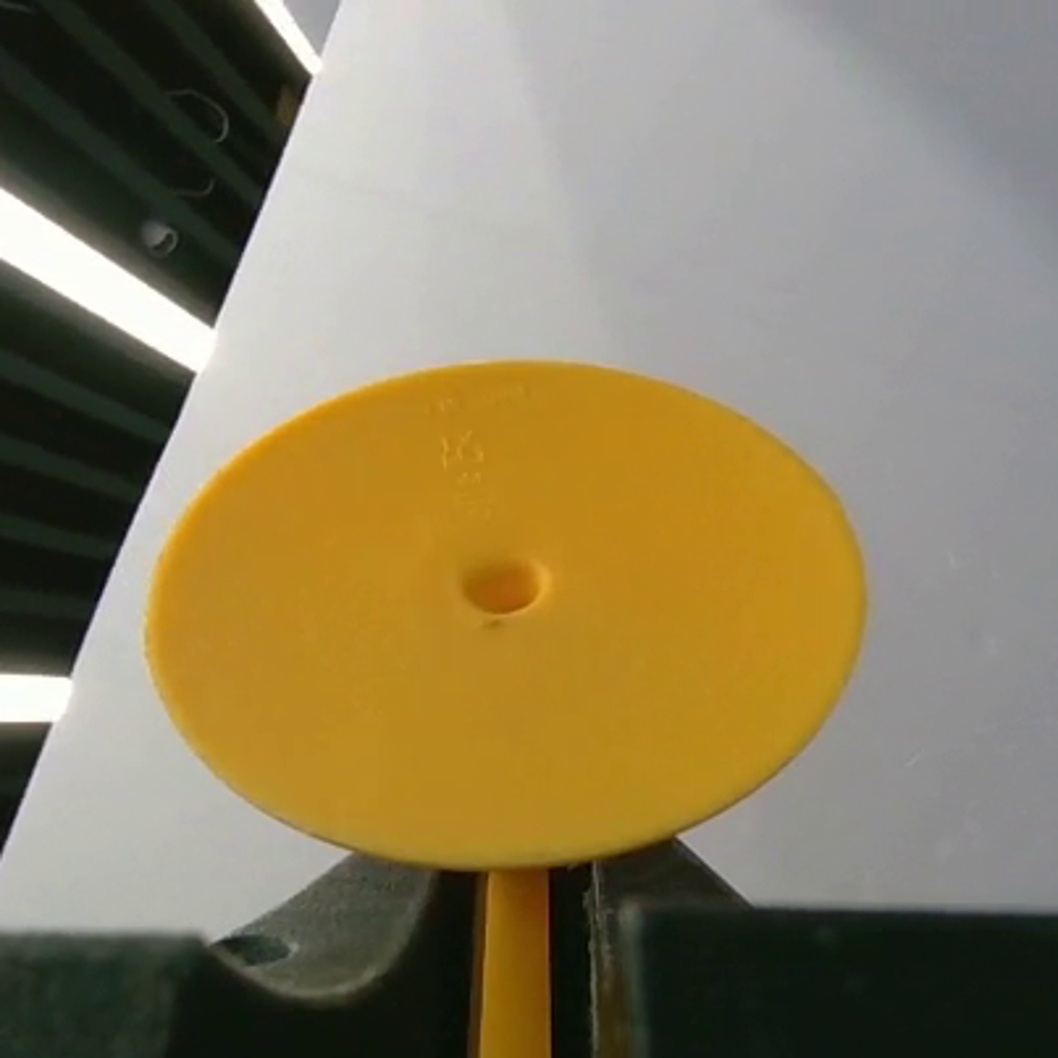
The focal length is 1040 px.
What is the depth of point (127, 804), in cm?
67.4
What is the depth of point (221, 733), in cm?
9.6
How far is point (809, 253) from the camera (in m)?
0.597
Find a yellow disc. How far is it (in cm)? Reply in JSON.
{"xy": [497, 615], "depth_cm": 10.5}
